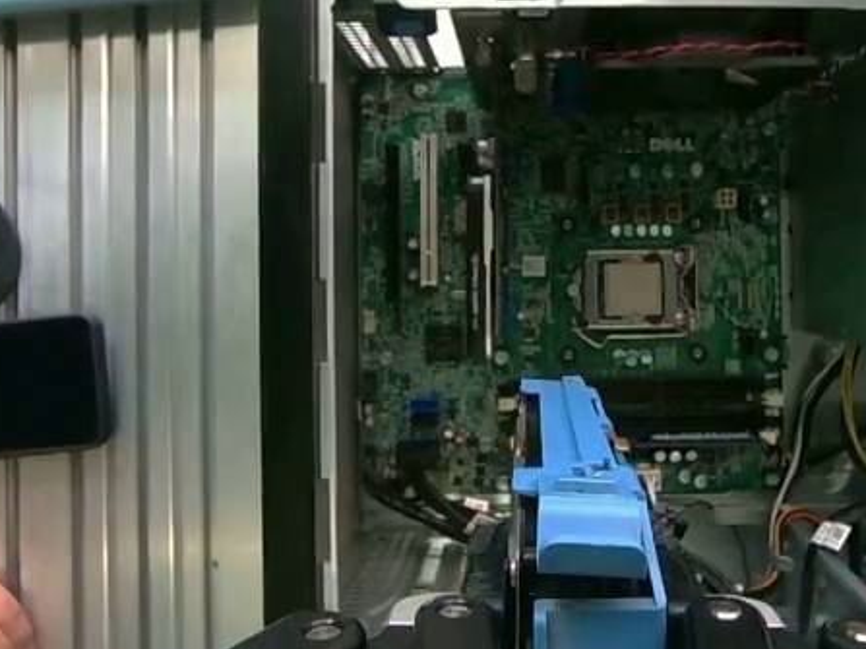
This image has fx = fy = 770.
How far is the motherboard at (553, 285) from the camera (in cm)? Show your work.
Real span ≈ 24.5 cm
Endpoints: (361, 285), (781, 285)
Span in pixels = 781 − 361 = 420 px
Distance = focal length × real span ÷ span in pixels = 770 × 24.5 ÷ 420 = 44.9 cm
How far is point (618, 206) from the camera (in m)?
0.445
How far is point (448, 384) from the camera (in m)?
0.443
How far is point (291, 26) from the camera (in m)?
0.289
